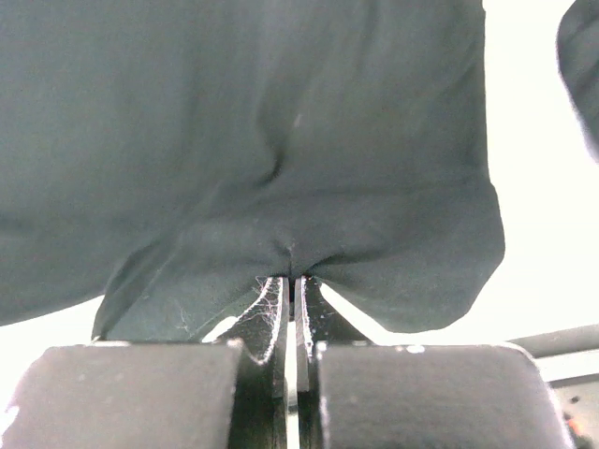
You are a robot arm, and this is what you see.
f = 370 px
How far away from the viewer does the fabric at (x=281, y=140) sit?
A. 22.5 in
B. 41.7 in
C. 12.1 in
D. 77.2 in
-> C. 12.1 in
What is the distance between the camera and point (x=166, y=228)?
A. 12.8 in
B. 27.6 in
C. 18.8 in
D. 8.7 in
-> A. 12.8 in
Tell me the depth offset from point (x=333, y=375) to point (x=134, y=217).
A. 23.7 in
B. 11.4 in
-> B. 11.4 in
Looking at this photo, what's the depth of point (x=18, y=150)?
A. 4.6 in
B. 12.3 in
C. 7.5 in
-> B. 12.3 in
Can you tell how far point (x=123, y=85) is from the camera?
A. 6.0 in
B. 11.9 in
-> B. 11.9 in
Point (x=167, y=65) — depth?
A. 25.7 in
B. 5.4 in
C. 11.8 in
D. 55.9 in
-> C. 11.8 in
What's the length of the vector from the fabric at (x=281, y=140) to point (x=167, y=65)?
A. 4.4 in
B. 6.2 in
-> A. 4.4 in
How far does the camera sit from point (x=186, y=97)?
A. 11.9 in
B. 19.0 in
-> A. 11.9 in
